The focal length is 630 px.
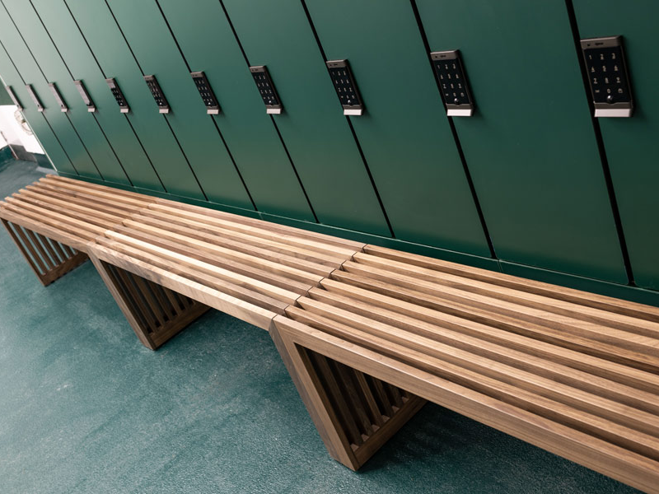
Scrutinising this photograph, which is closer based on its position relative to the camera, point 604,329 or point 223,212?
point 604,329

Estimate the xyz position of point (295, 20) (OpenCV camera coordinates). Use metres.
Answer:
(-0.12, -0.82, 2.29)

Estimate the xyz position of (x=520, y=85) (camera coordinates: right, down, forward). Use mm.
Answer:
(530, -450, 1746)

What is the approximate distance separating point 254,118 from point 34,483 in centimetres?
207

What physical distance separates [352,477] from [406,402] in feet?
1.26

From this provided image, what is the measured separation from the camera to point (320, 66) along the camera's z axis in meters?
2.34

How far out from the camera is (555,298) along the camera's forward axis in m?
1.99

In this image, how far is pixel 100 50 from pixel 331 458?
8.80 ft

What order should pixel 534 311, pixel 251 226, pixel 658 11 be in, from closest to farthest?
pixel 658 11 < pixel 534 311 < pixel 251 226

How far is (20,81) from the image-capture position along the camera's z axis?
500cm

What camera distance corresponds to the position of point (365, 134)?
93.1 inches

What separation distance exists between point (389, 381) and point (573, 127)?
3.11 feet

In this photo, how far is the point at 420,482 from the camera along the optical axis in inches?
94.3

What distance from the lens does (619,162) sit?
1.64 metres

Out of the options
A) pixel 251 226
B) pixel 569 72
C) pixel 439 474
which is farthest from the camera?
pixel 251 226

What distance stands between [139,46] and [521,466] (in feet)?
9.02

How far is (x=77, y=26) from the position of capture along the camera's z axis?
380cm

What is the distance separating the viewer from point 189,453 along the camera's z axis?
9.69 feet

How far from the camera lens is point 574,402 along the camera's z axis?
159 cm

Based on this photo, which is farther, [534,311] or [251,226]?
[251,226]

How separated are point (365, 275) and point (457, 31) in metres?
1.03

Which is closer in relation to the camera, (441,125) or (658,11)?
(658,11)

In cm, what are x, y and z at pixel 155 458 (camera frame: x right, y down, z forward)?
(-82, 100, 300)
